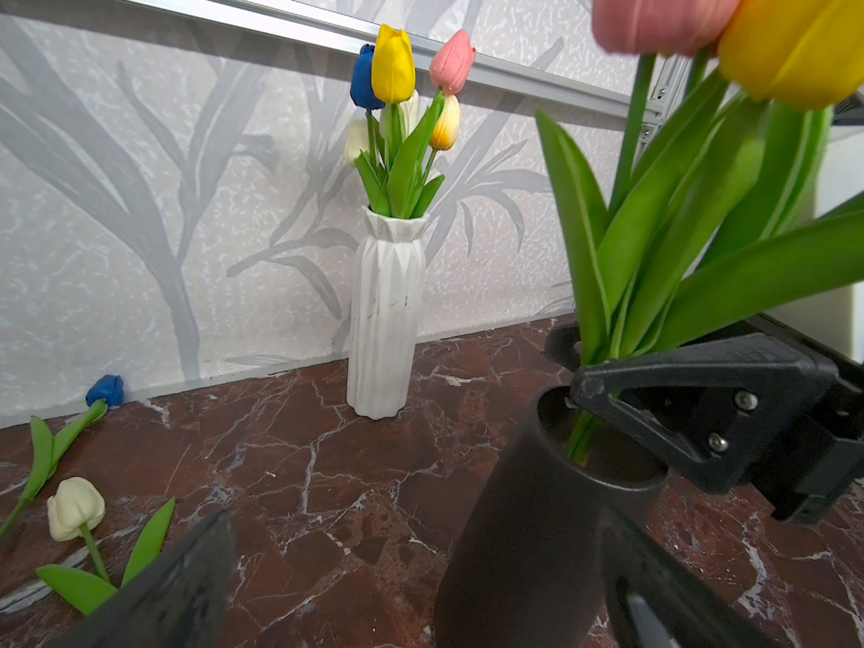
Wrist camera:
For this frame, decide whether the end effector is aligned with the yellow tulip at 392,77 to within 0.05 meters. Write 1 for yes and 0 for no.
0
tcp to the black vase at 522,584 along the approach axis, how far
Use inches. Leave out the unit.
2.1
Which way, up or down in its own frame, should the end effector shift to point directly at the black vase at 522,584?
down
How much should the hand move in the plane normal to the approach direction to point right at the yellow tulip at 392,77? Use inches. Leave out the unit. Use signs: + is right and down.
[-0.5, -4.7]
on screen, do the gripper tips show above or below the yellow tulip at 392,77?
below
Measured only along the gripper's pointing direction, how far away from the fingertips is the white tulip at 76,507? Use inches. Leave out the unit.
5.6
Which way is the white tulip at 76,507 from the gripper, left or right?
left
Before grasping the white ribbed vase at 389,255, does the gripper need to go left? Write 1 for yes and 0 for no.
1
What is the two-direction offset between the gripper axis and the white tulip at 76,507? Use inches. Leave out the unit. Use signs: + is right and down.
[-10.8, 6.7]
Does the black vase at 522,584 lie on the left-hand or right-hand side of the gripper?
right
